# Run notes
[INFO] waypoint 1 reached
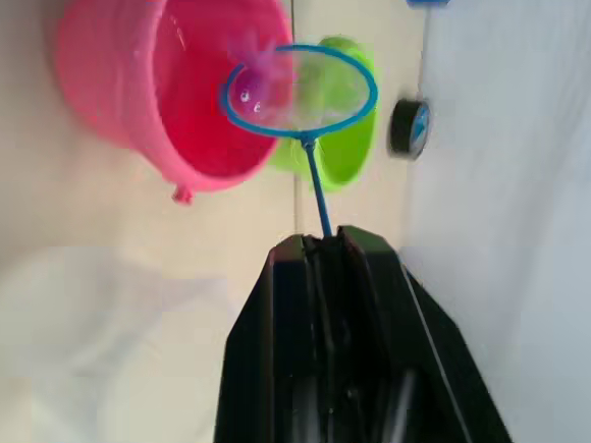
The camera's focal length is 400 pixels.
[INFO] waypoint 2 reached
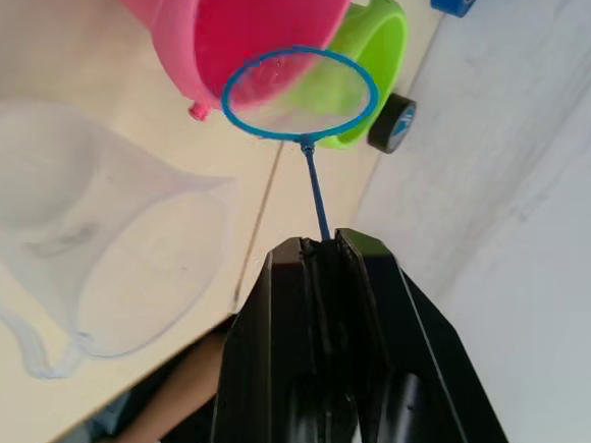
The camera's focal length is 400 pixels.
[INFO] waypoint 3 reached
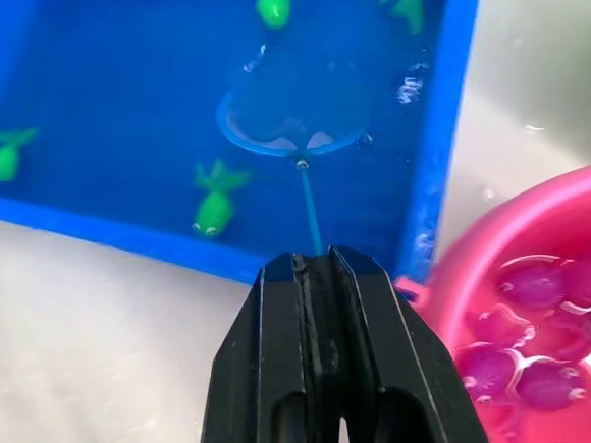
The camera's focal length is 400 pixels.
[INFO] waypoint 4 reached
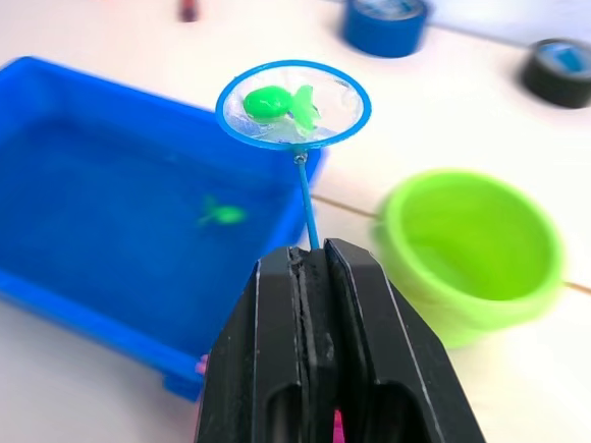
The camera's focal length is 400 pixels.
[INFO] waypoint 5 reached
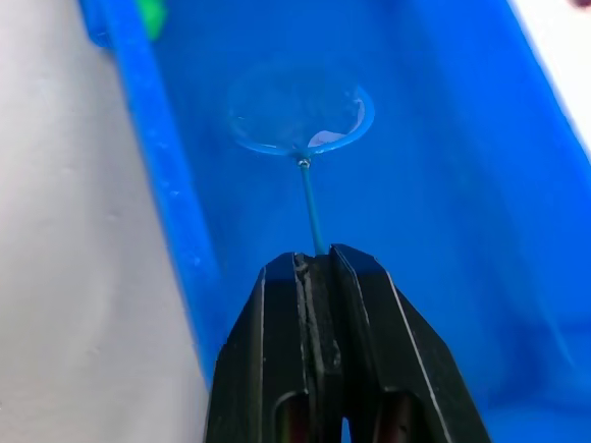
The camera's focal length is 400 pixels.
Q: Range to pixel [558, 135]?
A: Pixel [558, 135] has a depth from the camera of 7.4 in.
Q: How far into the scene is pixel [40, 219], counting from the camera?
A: Along the camera's viewing axis, pixel [40, 219] is 6.9 in out.
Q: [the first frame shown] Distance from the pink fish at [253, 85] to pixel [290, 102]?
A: The actual distance between pixel [290, 102] and the pink fish at [253, 85] is close to 0.8 in.
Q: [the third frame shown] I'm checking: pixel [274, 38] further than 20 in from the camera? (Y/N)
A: N
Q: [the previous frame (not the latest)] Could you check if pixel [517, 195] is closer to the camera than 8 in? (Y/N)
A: N
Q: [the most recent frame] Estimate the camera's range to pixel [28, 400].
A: Relative to the camera, pixel [28, 400] sits at a depth of 6.2 in.
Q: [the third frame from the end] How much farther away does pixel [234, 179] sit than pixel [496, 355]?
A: Behind pixel [496, 355], at a greater camera distance, sits pixel [234, 179], by 1.3 in.
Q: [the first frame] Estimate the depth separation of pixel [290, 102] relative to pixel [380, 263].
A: Pixel [290, 102] is more remote from the camera than pixel [380, 263] by 5.0 in.
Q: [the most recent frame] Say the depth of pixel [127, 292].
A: The camera is separated from pixel [127, 292] by 7.0 in.
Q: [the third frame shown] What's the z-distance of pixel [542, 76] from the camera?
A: Measured from the camera, pixel [542, 76] is 7.9 in away.
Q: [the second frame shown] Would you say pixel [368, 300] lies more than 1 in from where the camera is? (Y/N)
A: Y
